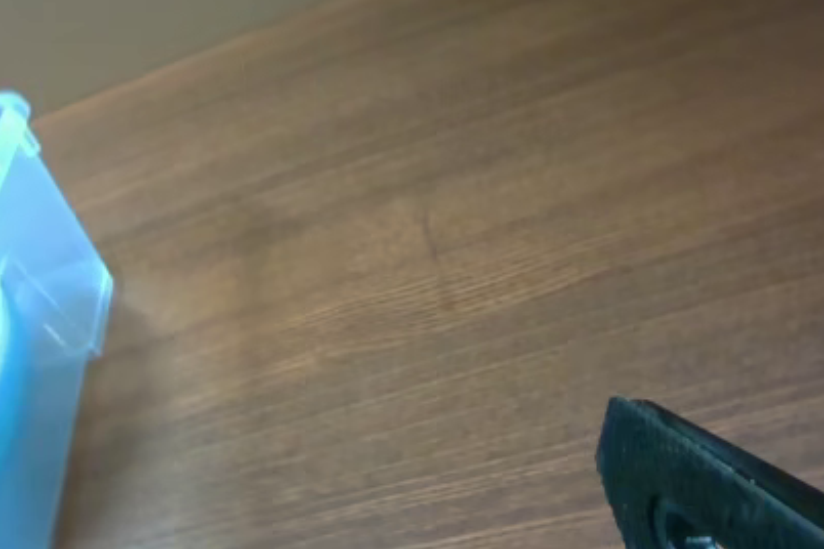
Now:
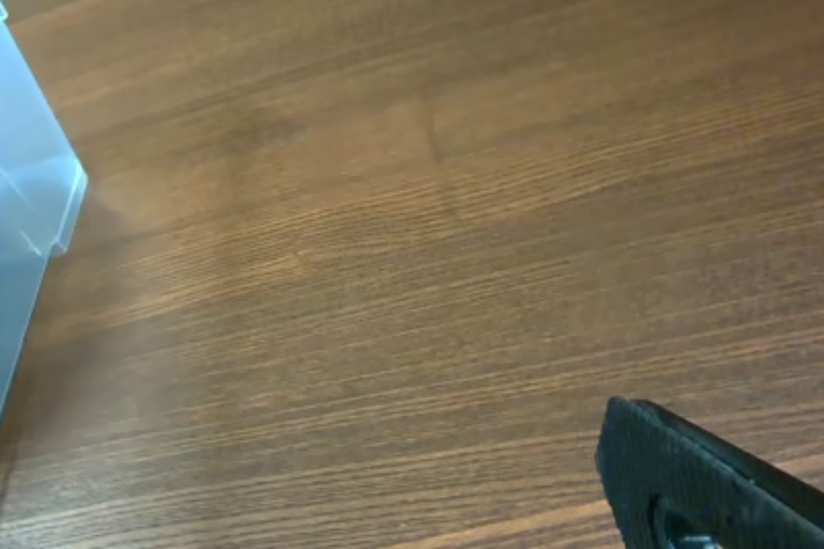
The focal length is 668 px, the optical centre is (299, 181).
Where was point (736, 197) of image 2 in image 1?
[699, 285]
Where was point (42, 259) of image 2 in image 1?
[78, 363]
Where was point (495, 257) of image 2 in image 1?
[491, 349]
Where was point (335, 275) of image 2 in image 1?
[349, 371]
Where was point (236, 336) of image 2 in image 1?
[264, 434]
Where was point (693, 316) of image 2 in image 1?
[667, 400]
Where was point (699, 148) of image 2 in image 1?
[665, 238]
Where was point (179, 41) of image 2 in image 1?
[188, 140]
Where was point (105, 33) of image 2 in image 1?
[117, 132]
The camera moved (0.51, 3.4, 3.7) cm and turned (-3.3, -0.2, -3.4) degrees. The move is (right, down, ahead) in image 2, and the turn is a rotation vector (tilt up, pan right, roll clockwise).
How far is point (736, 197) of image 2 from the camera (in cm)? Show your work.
Same point in image 1: (699, 285)
Lens distortion: small
Corrected for the turn = (699, 285) rotated by (3.3, 0.2, 3.4) degrees = (693, 269)
Parallax in y = 269 - 197 = 72 px
Pixels from centre = 269 - 181 = 88 px
Depth = (focal length · move down - pixels from centre · move ahead) / parallax = (668 · 3.4 - 88 · 3.7) / 72 = (2271.2 - 325.6) / 72 = 1945.6 / 72 = 27.0 cm
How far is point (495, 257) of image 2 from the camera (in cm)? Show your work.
Same point in image 1: (491, 349)
Lens distortion: small
Corrected for the turn = (491, 349) rotated by (3.3, 0.2, 3.4) degrees = (482, 320)
Parallax in y = 320 - 257 = 63 px
Pixels from centre = 320 - 181 = 139 px
Depth = (focal length · move down - pixels from centre · move ahead) / parallax = (668 · 3.4 - 139 · 3.7) / 63 = (2271.2 - 514.3) / 63 = 1756.9 / 63 = 27.9 cm
